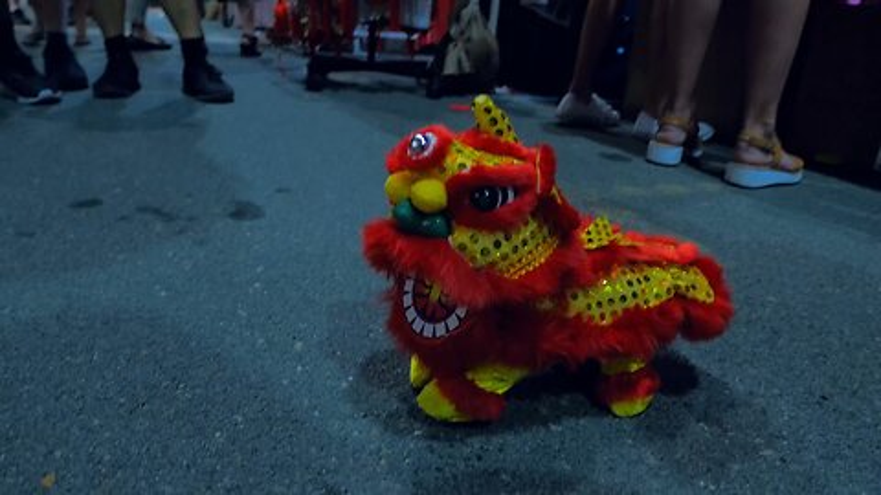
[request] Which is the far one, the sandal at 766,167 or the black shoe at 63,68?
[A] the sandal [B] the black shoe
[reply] [B] the black shoe
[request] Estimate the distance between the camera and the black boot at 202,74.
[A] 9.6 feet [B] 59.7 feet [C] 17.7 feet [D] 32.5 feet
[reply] [A] 9.6 feet
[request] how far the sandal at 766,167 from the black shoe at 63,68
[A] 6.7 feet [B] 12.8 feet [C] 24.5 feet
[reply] [A] 6.7 feet
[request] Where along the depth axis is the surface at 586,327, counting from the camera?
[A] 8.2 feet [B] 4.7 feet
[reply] [B] 4.7 feet
